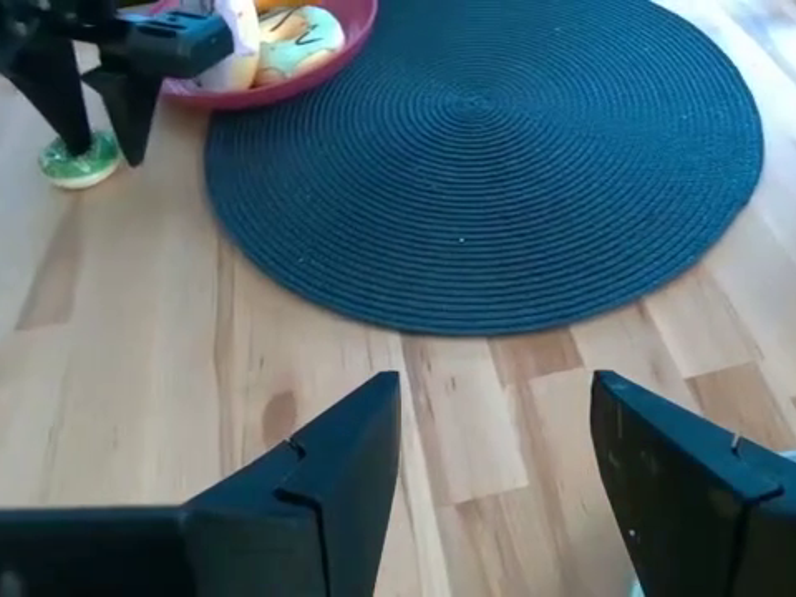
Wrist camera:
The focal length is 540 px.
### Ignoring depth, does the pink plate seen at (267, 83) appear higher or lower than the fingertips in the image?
In the image, the pink plate seen at (267, 83) appears higher than the fingertips.

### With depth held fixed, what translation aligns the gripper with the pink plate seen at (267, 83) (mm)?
The move is 139 mm left and 66 mm up.

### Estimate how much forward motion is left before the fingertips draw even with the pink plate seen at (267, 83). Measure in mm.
Looks like 311 mm.

